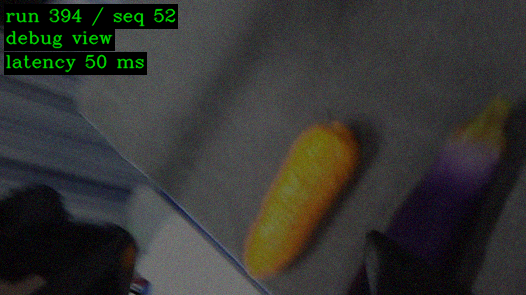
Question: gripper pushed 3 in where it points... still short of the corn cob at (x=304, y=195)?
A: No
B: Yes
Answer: B

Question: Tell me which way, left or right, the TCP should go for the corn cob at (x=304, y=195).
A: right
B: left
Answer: A

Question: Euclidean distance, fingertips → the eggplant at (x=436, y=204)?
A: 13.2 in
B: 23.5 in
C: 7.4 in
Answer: C

